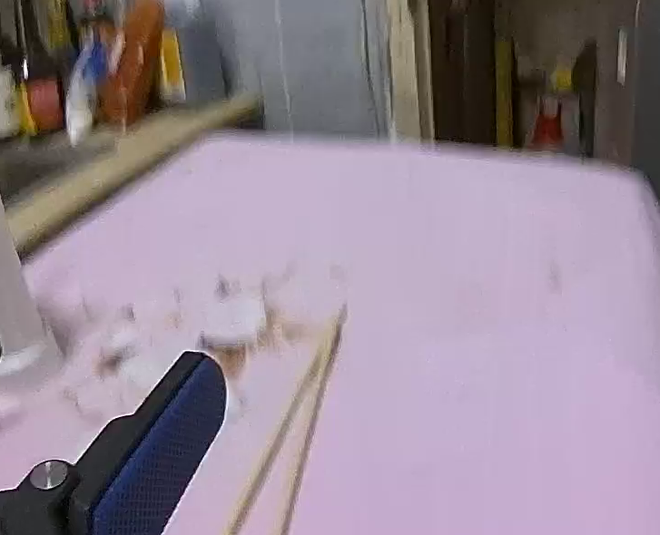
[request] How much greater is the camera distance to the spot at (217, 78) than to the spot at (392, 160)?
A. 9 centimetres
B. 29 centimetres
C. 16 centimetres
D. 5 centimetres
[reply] B
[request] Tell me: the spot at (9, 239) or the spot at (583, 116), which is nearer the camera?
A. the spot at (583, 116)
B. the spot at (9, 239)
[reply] B
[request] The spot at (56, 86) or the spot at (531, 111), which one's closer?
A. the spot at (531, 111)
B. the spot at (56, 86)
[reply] B
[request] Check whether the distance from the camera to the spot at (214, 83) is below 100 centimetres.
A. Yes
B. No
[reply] A
